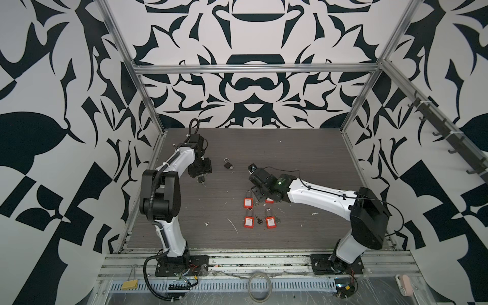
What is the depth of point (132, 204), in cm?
96.7
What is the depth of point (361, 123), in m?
1.13
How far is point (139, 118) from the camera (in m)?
1.05
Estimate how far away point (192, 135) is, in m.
0.82
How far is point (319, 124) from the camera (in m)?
1.27
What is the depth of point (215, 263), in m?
0.76
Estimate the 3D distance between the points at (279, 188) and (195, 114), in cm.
81.1
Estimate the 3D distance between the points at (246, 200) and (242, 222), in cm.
9.9
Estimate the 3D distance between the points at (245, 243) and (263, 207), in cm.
17.8
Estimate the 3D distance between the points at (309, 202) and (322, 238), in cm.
39.0
